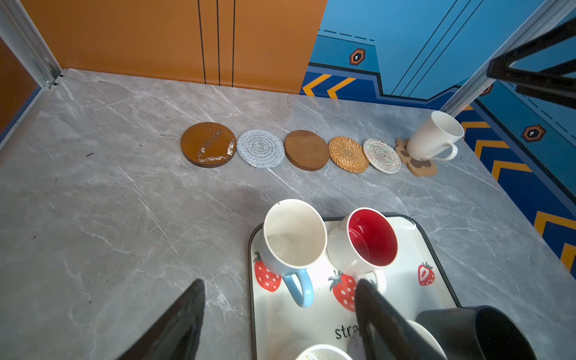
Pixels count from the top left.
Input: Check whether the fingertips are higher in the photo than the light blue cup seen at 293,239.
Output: no
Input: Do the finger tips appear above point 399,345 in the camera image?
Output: yes
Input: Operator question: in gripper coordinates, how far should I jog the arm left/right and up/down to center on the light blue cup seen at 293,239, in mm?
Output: 23 millimeters right; 150 millimeters down
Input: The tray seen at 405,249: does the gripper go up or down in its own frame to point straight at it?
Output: down
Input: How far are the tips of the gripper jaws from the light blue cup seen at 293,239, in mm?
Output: 246 millimeters
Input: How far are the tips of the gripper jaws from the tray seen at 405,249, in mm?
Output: 393 millimeters
